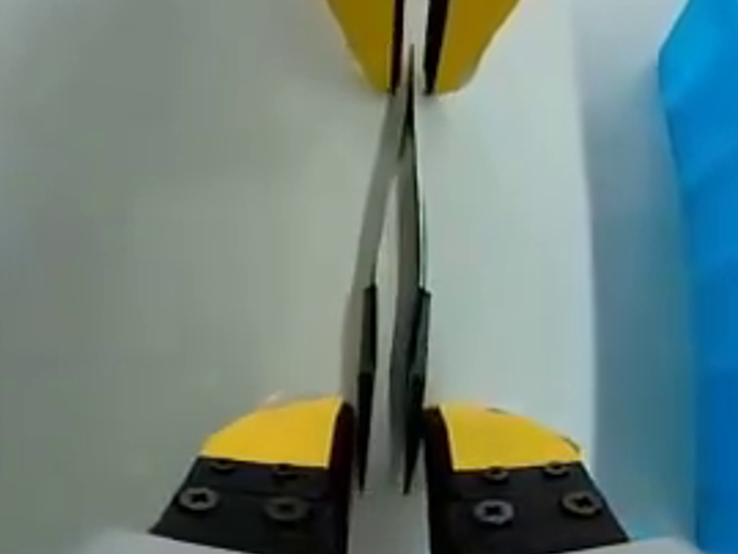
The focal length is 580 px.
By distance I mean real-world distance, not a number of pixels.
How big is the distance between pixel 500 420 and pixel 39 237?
0.126 meters

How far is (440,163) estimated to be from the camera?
0.497ft

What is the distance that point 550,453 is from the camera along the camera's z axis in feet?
0.299

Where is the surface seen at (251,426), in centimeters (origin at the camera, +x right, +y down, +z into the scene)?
(-2.1, 2.7, 10.0)

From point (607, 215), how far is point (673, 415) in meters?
0.057

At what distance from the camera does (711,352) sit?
12.6 cm

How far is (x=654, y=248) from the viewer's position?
5.69 inches

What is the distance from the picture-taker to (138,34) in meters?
0.163

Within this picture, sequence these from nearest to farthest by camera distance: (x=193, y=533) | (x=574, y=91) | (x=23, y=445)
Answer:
(x=193, y=533)
(x=23, y=445)
(x=574, y=91)

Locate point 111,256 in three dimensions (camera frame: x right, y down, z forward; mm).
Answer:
(-68, -3, 142)

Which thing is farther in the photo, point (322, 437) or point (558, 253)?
point (558, 253)

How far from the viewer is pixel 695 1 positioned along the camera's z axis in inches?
4.95

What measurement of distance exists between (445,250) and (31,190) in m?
0.118

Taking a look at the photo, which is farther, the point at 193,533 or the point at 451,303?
the point at 451,303

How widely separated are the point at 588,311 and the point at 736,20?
81 millimetres

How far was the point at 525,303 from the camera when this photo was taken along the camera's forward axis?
14.1 cm

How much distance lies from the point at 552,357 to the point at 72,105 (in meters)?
0.153

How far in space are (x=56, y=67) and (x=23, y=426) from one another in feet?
0.365

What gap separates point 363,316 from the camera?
0.139 metres

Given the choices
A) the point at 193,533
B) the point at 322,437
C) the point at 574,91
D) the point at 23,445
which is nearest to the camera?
the point at 193,533

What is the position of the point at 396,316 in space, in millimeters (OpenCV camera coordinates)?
(6, 10, 140)

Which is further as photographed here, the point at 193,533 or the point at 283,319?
the point at 283,319

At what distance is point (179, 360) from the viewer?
0.444ft
